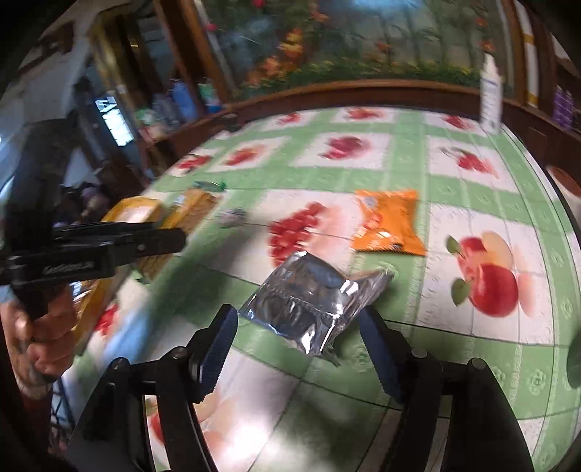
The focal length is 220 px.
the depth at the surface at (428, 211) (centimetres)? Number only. 19.3
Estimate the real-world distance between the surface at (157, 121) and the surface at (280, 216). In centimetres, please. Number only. 199.9
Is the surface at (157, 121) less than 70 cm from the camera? No.
